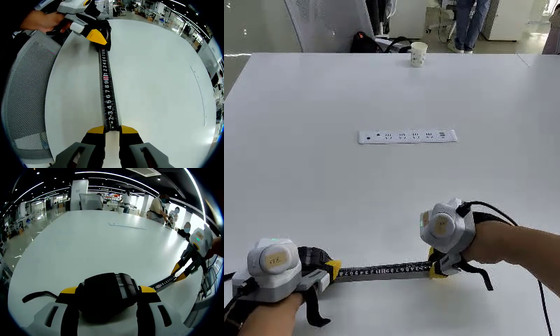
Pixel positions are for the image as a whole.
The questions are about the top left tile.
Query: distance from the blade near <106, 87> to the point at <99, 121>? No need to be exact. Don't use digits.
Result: sixty-five millimetres
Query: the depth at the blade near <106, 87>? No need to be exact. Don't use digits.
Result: one hundred thirty-five millimetres
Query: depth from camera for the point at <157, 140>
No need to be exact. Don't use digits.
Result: one hundred nine millimetres
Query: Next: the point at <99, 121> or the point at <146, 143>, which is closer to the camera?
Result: the point at <146, 143>
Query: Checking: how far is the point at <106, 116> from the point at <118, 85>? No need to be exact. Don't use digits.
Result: sixty-eight millimetres
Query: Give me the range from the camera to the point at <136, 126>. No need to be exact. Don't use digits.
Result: one hundred twenty-three millimetres
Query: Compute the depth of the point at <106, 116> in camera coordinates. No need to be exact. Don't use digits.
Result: one hundred thirteen millimetres
